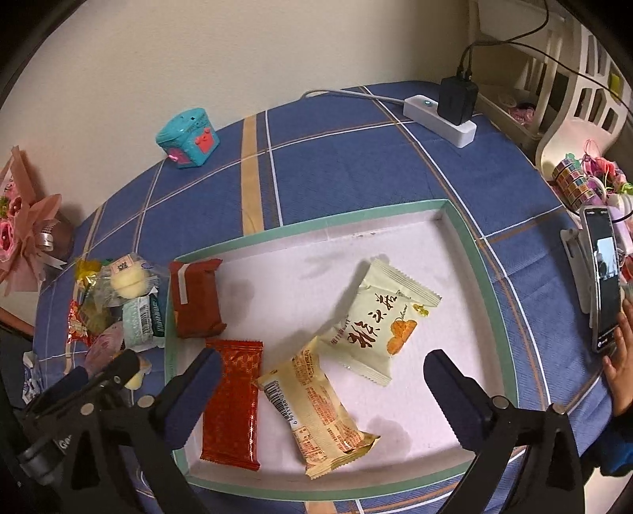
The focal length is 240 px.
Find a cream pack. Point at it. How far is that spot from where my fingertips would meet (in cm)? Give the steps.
Where the fingertips would meet: pixel (322, 345), depth ≈ 12.9 cm
Cream pack: pixel (380, 320), depth ≈ 17.6 cm
Ahead = object depth − fingertip depth = 17.6 − 12.9 = 4.7 cm
Right of the fingertips ≈ 4.3 cm
Down from the fingertips ≈ -0.5 cm
Distance = √(ahead² + right² + down²) = √(4.7² + 4.3² + (-0.5)²) = 6.4 cm
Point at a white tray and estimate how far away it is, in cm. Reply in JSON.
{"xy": [467, 237], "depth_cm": 18.6}
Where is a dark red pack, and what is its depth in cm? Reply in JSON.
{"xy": [196, 299], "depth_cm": 20.1}
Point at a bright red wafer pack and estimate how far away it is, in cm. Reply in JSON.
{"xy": [234, 403], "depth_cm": 17.8}
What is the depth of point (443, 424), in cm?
15.2
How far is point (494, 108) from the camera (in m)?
0.297
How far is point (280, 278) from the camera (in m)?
0.228
